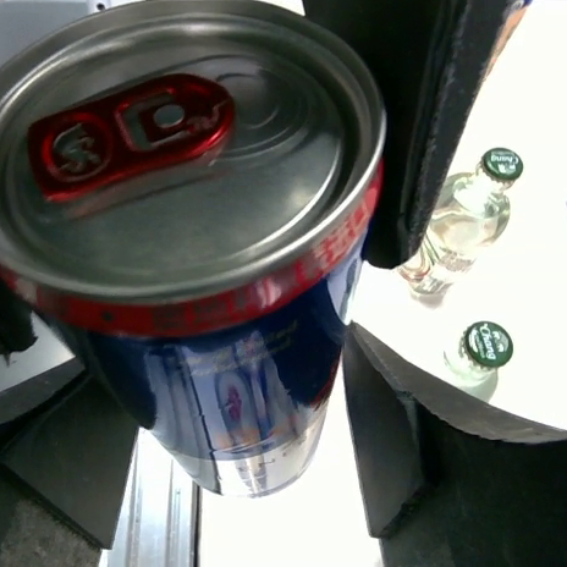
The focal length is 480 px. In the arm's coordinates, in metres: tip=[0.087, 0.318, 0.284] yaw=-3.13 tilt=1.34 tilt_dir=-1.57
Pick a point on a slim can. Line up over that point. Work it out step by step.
Slim can: pixel (169, 169)
Spot straight below the gripper: (244, 330)
Gap right in the image ≈ -0.006 m
Gap up in the image ≈ -0.015 m (measured in the arm's xy plane; from this camera angle, the point appears above the landing spot)
Image right, in the arm's axes = (cos(yaw), sin(yaw)) = (cos(-3.13), sin(-3.13)) = (-1.000, -0.012)
Image up, in the arm's axes = (-sin(yaw), cos(yaw)) = (0.012, -1.000)
Move = gap right × image right + gap up × image up = -0.006 × (-1.000, -0.012) + (-0.015) × (0.012, -1.000) = (0.006, 0.015) m
New position = tip + move = (0.087, 0.318) + (0.006, 0.015) = (0.093, 0.333) m
Length of the move = √(0.006² + 0.015²) = 0.016 m
Already lined up (within 0.02 m)? 0.016 < 0.02, so yes
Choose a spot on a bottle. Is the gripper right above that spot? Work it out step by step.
Bottle: pixel (469, 218)
Spot straight below the gripper: (244, 330)
Gap right in the image ≈ 0.159 m
Gap up in the image ≈ 0.140 m
Image right, in the arm's axes = (cos(yaw), sin(yaw)) = (cos(-3.13), sin(-3.13)) = (-1.000, -0.012)
Image up, in the arm's axes = (-sin(yaw), cos(yaw)) = (0.012, -1.000)
Move = gap right × image right + gap up × image up = 0.159 × (-1.000, -0.012) + 0.140 × (0.012, -1.000) = (-0.157, -0.142) m
New position = tip + move = (0.087, 0.318) + (-0.157, -0.142) = (-0.070, 0.176) m
Length of the move = √((-0.157)² + (-0.142)²) = 0.212 m
Lined up (within 0.02 m)? 0.212 ≥ 0.02, so no
